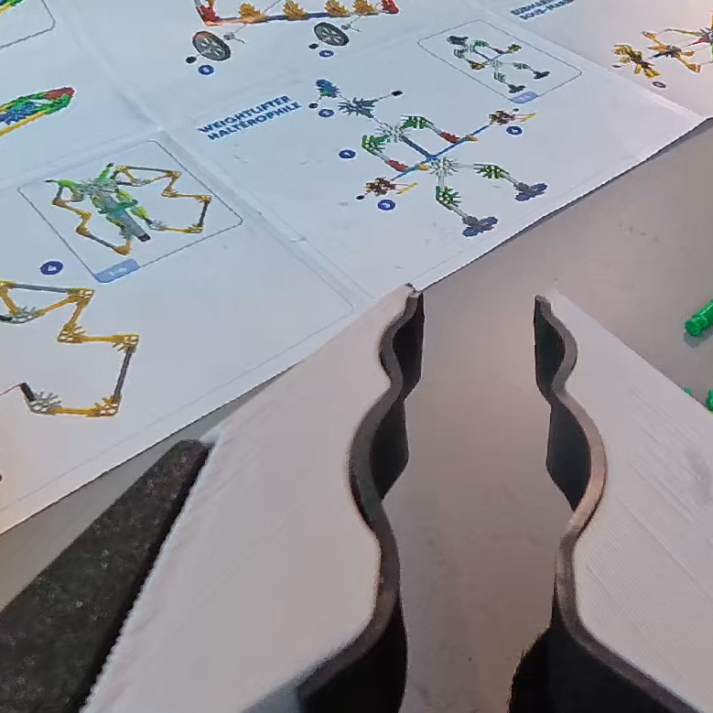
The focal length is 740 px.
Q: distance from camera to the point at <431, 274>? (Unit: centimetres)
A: 26.3
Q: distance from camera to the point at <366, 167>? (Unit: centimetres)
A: 30.8
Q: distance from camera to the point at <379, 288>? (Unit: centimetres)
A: 26.1
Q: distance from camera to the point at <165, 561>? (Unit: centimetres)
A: 8.3
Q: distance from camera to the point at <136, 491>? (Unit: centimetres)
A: 9.4
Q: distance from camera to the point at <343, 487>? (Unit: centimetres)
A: 9.0
